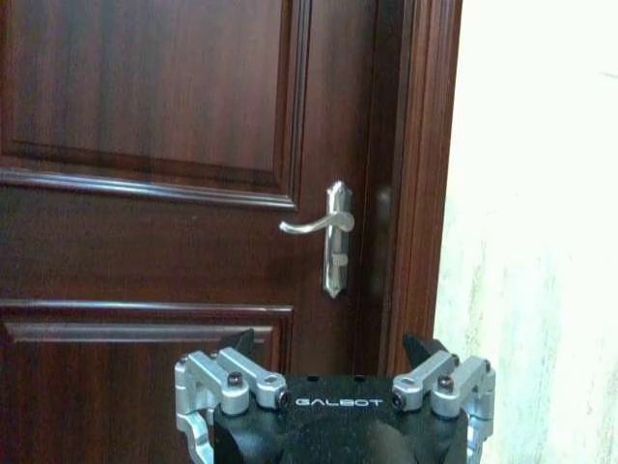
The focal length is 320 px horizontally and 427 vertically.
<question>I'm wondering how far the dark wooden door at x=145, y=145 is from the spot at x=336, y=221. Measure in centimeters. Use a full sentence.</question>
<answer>The spot at x=336, y=221 and the dark wooden door at x=145, y=145 sit about 30 centimeters from each other.</answer>
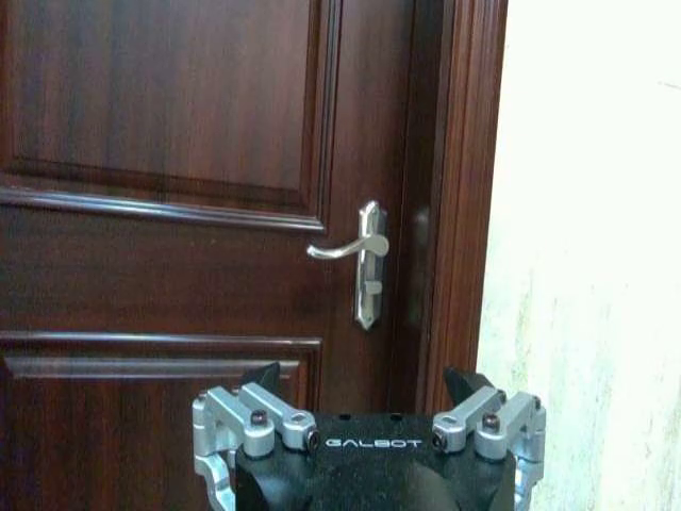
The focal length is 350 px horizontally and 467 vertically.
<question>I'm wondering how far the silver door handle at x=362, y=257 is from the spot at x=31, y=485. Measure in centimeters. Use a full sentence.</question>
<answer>The spot at x=31, y=485 and the silver door handle at x=362, y=257 sit about 50 centimeters from each other.</answer>
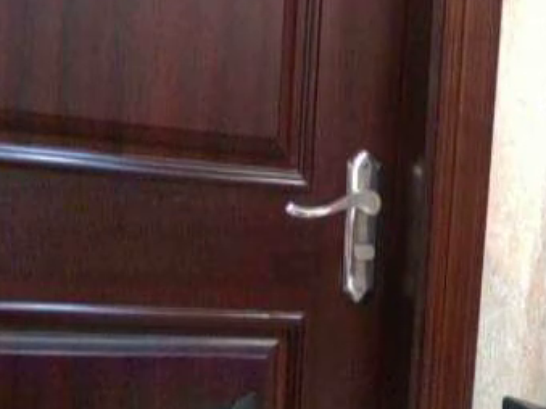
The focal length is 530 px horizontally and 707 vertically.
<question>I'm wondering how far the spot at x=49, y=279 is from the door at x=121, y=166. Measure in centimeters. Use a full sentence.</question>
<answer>The door at x=121, y=166 and the spot at x=49, y=279 sit about 13 centimeters from each other.</answer>
